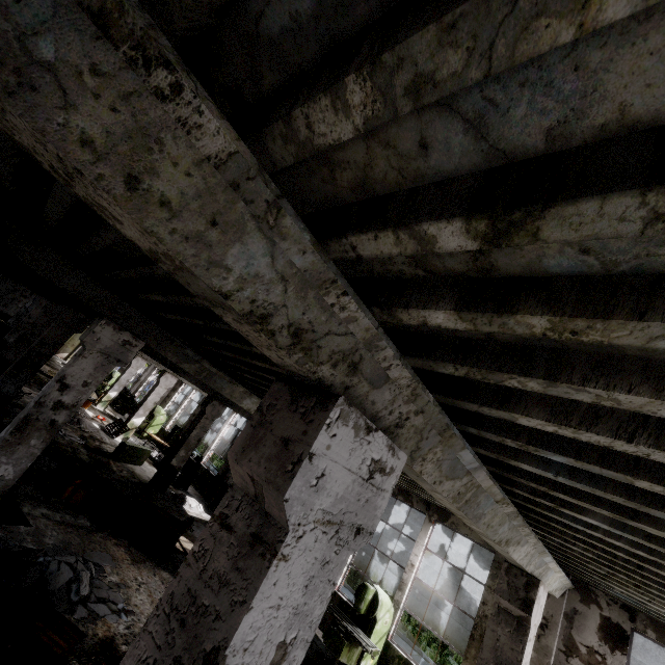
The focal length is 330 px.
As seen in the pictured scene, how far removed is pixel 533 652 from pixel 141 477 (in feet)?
43.9

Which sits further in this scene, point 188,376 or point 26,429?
point 188,376

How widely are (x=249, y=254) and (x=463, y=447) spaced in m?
2.24

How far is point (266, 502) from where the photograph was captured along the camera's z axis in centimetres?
163

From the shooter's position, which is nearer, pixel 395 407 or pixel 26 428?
pixel 395 407

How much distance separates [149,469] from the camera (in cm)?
1493

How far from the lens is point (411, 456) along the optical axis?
94.7 inches

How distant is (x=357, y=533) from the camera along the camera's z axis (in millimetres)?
1870

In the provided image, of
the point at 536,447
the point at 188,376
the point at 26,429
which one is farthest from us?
the point at 188,376

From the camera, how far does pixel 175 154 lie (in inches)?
42.4

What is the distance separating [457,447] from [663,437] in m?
1.21

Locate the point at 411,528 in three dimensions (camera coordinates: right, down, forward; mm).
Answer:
(4583, 11293, 19172)

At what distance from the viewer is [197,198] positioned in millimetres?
1156

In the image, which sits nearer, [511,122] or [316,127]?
[511,122]

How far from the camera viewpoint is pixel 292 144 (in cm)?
125

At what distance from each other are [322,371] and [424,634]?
1915 centimetres

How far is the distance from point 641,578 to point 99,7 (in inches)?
269

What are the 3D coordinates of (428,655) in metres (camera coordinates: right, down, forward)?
(3.70, 12.42, 12.80)

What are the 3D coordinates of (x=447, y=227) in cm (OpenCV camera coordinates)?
(41, -38, 120)

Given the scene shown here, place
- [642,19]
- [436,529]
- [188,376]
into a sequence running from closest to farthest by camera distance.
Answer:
[642,19] → [188,376] → [436,529]

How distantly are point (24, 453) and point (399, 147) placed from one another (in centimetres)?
722

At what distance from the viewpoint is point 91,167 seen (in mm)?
998

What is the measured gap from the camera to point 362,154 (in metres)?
1.33
